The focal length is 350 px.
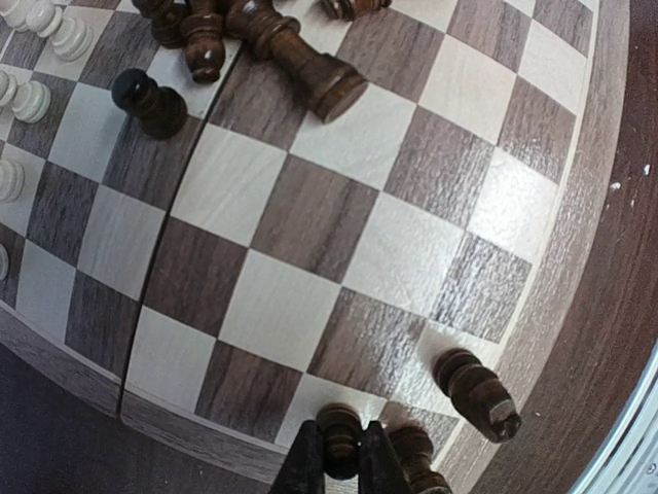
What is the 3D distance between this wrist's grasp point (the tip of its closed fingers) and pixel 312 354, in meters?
0.03

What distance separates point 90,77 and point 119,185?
4.5cm

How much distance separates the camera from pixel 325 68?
8.2 centimetres

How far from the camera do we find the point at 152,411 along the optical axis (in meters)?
0.10

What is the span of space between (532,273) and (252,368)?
0.326ft

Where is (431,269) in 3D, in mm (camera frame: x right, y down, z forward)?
(29, 4, 105)

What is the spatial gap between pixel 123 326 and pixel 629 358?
9.70 inches

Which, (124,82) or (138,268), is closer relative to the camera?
(124,82)

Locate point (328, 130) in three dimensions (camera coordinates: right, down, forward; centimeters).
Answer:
(-0.3, -3.8, 9.9)

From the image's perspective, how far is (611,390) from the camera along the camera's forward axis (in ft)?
0.48

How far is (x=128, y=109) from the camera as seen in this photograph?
72mm

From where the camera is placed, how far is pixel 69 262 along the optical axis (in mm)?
96

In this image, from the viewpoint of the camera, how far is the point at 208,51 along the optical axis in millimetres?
82

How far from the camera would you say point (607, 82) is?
103 mm

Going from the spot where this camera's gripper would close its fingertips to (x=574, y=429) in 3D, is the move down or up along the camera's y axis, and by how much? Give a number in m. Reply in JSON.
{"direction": "down", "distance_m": 0.043}

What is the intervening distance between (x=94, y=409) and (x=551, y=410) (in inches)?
8.97

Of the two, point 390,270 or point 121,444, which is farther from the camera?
point 121,444

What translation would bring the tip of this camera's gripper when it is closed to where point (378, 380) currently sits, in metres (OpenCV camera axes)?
(0.012, -0.013, 0.015)

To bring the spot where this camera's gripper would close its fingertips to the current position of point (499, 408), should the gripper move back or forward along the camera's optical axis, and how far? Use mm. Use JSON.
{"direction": "back", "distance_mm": 19}

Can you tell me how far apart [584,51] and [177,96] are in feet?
0.51

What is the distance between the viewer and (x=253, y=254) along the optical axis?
0.331ft

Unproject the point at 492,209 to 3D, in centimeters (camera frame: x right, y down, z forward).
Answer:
(5.0, -1.6, 10.5)

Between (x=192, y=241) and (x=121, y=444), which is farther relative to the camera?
(x=121, y=444)

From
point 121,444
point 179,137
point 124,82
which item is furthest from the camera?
point 121,444

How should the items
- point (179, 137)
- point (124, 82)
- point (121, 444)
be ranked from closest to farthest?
point (124, 82), point (179, 137), point (121, 444)

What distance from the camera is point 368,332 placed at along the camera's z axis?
0.11 metres

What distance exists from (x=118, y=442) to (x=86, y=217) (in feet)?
0.37
